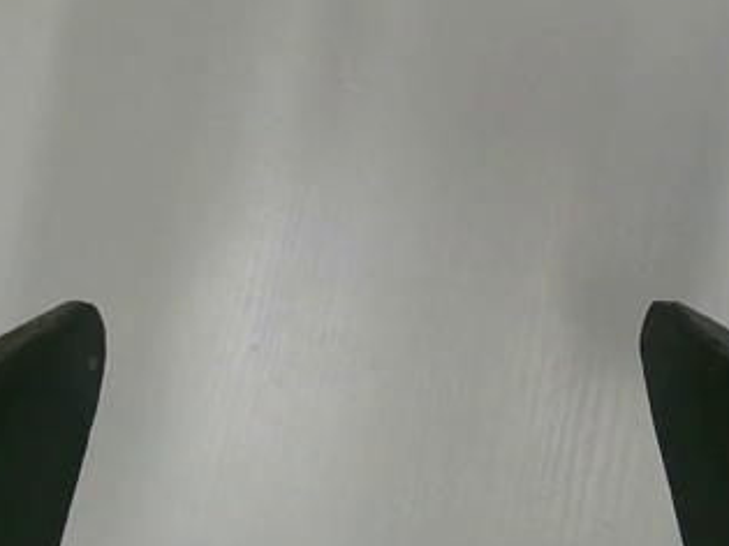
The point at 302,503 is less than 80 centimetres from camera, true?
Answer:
Yes
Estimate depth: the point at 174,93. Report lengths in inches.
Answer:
15.3 inches
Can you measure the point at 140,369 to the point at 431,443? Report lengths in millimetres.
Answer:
135 millimetres
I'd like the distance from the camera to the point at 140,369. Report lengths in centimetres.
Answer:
39.8 centimetres
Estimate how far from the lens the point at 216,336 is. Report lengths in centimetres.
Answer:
38.2 centimetres
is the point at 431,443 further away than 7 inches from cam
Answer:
Yes
